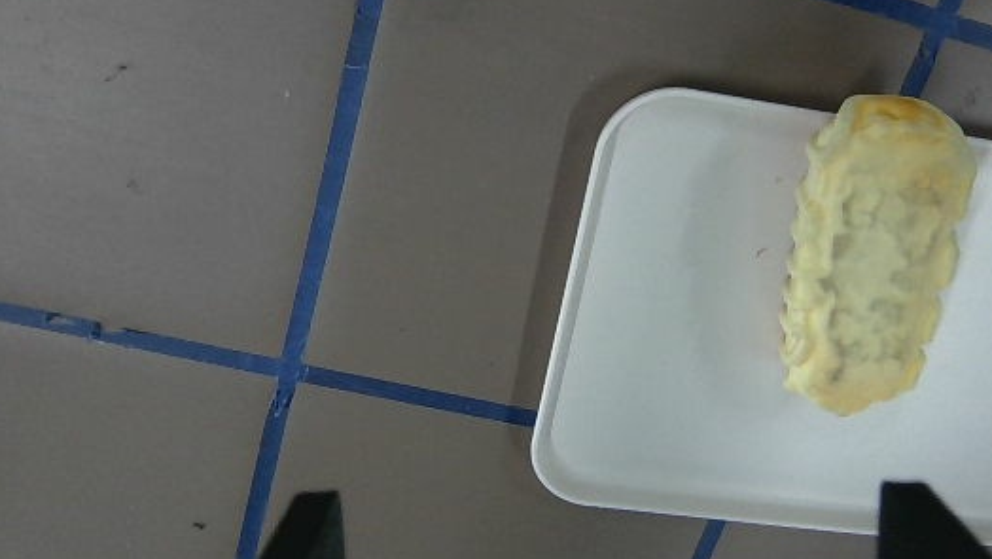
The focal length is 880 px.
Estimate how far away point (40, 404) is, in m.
0.417
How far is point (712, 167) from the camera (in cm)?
39.3
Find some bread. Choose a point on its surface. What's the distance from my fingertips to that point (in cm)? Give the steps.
Where the fingertips would meet: pixel (604, 505), depth ~ 16.0 cm
Bread: pixel (883, 196), depth ~ 35.0 cm
Forward = object depth - fingertip depth = 35.0 - 16.0 = 19.0 cm
Right of the fingertips ~ 12.5 cm
Down from the fingertips ~ -5.4 cm
Total distance = sqrt(forward**2 + right**2 + down**2) = sqrt(19.0**2 + 12.5**2 + (-5.4)**2) = 23.4 cm
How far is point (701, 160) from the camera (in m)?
0.391
